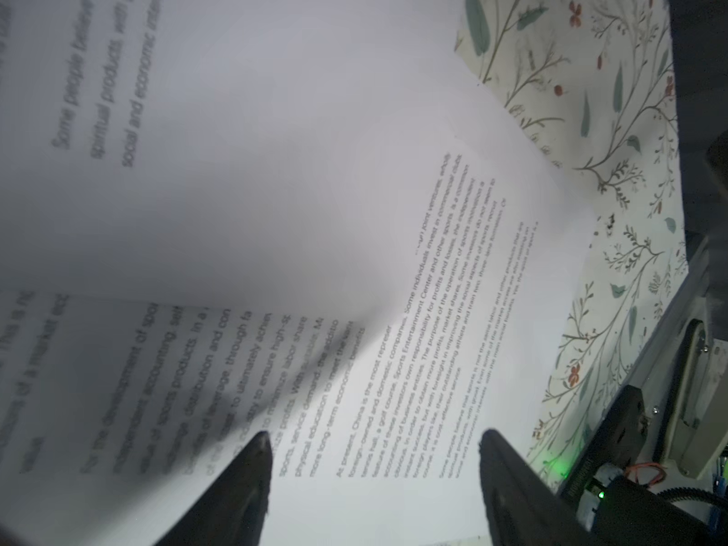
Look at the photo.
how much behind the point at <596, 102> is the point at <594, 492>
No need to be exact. The point at <594, 492> is farther by 33 mm.
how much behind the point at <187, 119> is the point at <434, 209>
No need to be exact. The point at <434, 209> is farther by 48 mm.
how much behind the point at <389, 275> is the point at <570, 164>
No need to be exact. The point at <570, 164> is farther by 56 mm.
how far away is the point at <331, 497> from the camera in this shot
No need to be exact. Approximately 127 mm.
